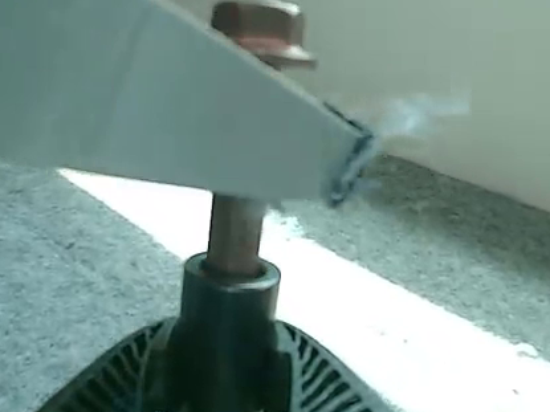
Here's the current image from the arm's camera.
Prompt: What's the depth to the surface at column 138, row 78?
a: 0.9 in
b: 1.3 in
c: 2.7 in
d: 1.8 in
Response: c

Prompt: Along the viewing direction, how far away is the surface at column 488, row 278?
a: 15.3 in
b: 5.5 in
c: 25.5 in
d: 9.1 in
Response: a

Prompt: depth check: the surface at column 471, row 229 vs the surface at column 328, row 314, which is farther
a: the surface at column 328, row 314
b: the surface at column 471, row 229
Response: b

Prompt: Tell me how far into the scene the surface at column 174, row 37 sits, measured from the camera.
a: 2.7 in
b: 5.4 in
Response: a

